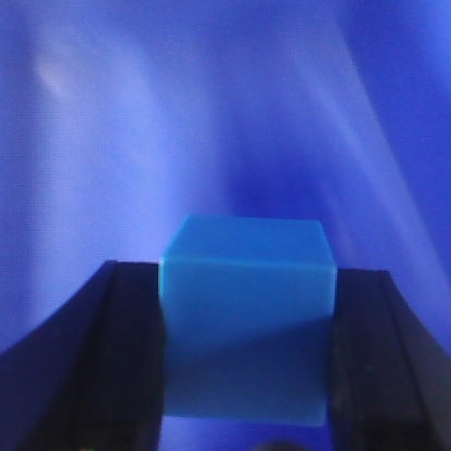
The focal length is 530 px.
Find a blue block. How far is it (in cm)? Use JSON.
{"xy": [247, 284], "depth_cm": 9.7}
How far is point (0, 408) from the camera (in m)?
0.06
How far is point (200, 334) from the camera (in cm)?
10.1
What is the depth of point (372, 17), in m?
0.43
